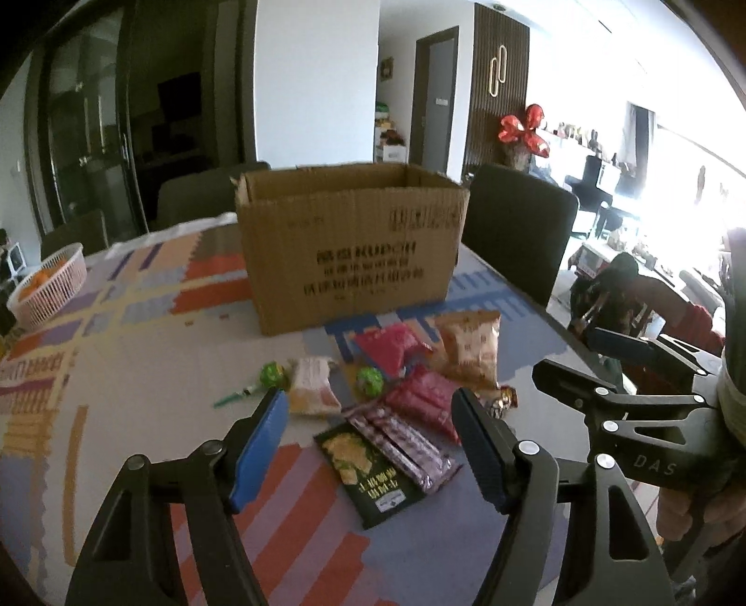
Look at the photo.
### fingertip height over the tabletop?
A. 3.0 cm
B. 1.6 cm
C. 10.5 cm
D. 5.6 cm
C

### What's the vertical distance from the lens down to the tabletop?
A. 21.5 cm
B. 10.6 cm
A

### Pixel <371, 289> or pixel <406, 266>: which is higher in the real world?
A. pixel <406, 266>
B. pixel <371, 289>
A

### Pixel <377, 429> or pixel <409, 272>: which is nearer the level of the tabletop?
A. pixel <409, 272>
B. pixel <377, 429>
B

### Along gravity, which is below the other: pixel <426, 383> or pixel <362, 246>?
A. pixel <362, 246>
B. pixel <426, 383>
B

